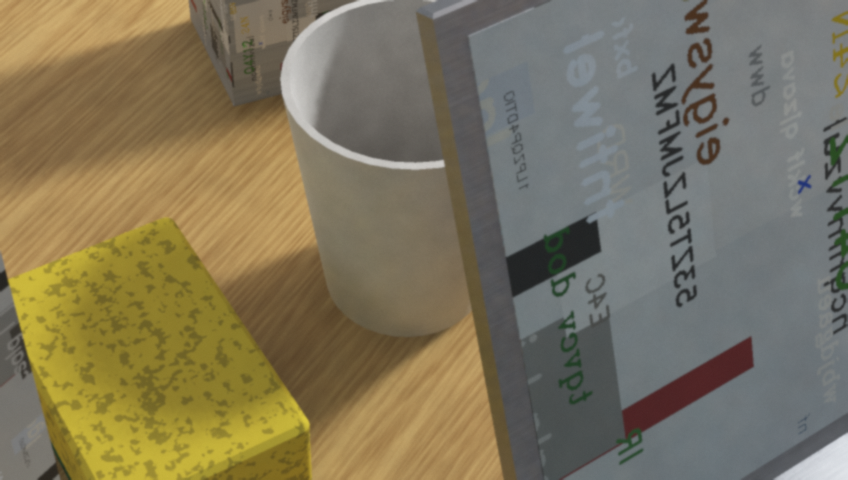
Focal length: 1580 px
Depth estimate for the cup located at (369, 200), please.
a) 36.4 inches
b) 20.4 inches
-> b
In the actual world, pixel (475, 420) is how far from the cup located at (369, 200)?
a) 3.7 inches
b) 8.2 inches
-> a
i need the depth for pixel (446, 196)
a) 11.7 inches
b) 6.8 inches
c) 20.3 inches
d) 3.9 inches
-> c
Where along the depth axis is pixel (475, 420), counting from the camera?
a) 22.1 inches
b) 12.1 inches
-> a
